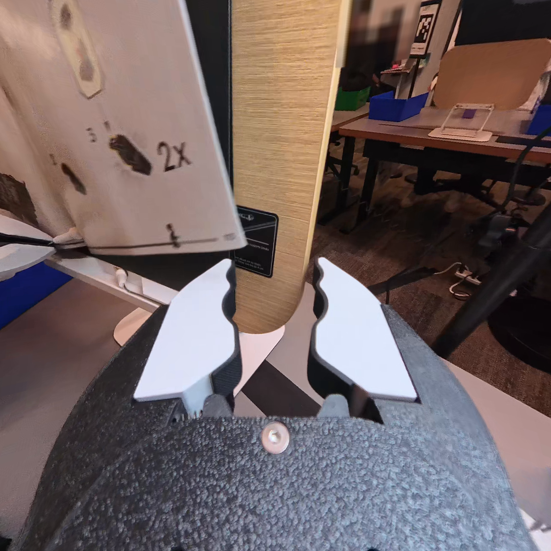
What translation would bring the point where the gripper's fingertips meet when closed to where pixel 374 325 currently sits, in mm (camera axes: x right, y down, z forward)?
(36, 26, -62)

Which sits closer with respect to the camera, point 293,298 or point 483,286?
point 293,298

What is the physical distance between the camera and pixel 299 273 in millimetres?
135

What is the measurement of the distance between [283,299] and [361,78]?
2.431 meters

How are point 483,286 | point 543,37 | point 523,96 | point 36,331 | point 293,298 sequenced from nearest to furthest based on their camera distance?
1. point 293,298
2. point 483,286
3. point 36,331
4. point 543,37
5. point 523,96

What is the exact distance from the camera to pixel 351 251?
1.574 meters

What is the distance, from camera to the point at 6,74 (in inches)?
5.39

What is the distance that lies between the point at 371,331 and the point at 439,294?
1.473 meters

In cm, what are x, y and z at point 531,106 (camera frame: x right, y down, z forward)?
(121.9, -80.4, 110.0)

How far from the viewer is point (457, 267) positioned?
1.391 meters

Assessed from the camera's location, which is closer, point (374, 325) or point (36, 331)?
point (374, 325)

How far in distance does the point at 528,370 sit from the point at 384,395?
55.24 inches

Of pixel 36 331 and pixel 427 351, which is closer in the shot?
pixel 427 351

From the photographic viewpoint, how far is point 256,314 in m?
0.162

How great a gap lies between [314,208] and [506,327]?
1.380 meters

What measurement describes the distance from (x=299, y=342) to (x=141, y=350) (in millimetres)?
270

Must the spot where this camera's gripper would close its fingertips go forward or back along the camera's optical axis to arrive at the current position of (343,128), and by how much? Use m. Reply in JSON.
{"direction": "forward", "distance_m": 1.104}

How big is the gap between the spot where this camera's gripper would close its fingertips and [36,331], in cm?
44.1

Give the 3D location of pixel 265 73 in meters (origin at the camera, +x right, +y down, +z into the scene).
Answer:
(-0.004, -0.087, 0.100)

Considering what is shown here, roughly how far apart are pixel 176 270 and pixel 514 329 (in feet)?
4.675

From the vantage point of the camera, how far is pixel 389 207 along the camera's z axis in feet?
6.433

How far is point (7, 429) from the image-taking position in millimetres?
263

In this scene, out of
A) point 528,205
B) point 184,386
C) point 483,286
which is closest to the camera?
point 184,386

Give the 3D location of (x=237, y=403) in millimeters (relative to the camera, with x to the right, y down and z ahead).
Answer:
(-45, 150, 270)

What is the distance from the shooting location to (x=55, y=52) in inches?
4.46

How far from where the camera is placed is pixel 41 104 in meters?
0.135

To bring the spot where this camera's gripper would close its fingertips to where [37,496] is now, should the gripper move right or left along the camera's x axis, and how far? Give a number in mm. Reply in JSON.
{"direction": "left", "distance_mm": 46}
